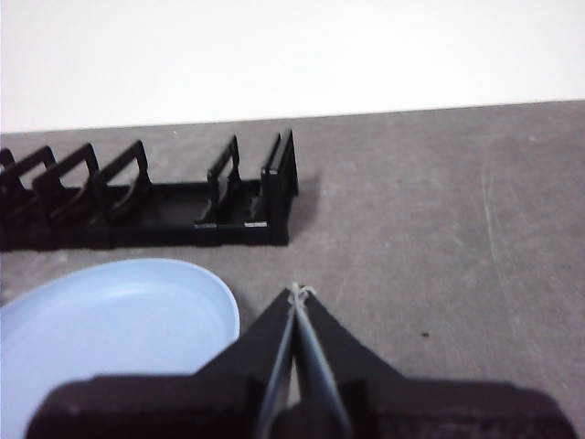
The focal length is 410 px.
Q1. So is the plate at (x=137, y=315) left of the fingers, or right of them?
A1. Left.

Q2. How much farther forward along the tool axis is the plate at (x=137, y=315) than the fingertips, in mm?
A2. 168 millimeters.

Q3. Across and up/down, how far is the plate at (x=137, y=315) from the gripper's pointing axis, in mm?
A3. Left 131 millimeters, down 123 millimeters.

